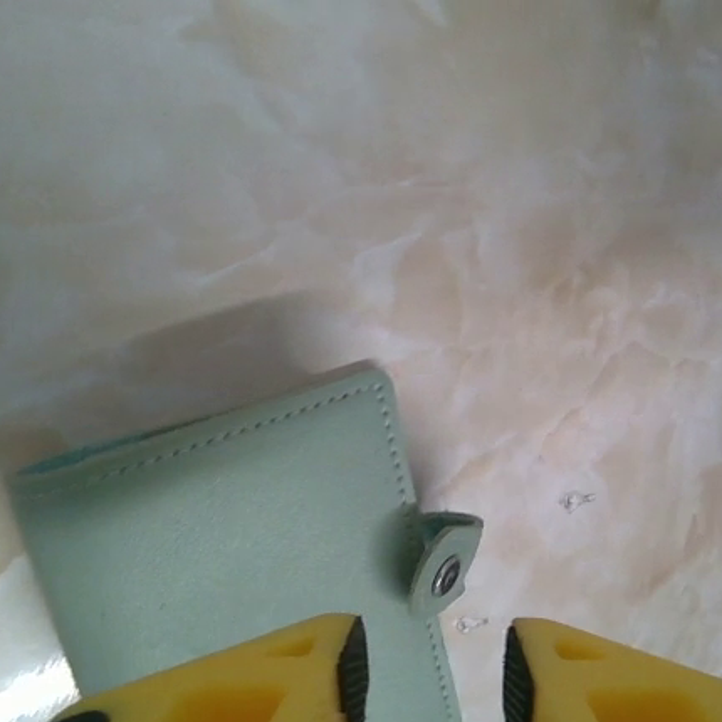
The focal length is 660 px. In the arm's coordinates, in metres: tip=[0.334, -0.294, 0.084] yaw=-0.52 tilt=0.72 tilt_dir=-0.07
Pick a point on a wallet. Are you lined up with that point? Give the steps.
Wallet: pixel (197, 536)
Spot straight below the gripper: (285, 547)
Error right in the image ≈ -0.017 m
Error up in the image ≈ 0.005 m
Image right, in the arm's axes = (cos(yaw), sin(yaw)) = (cos(-0.52), sin(-0.52)) = (0.868, -0.497)
Image up, in the arm's axes = (-sin(yaw), cos(yaw)) = (0.497, 0.868)
Move = error right × image right + error up × image up = -0.017 × (0.868, -0.497) + 0.005 × (0.497, 0.868) = (-0.012, 0.013) m
Goal = tip + move = (0.334, -0.294) + (-0.012, 0.013) = (0.322, -0.281) m
Distance to move = √((-0.012)² + 0.013²) = 0.018 m
Lined up (within 0.02 m)? 0.018 < 0.02, so yes
